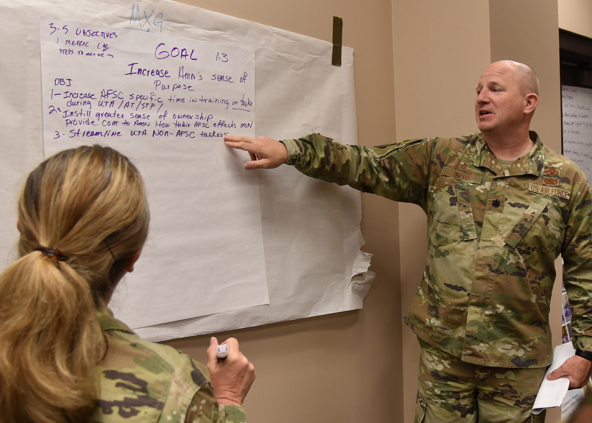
What distance is the chest pocket at (537, 231) from the camera at? Reply in plain English.
Estimated at 1.58 m.

Find the true width of the chest pocket at (537, 231). Reply in plain English.
Close to 0.12 m.

Length of the green masking tape? Reply in plain English.
Somewhere around 0.16 m.

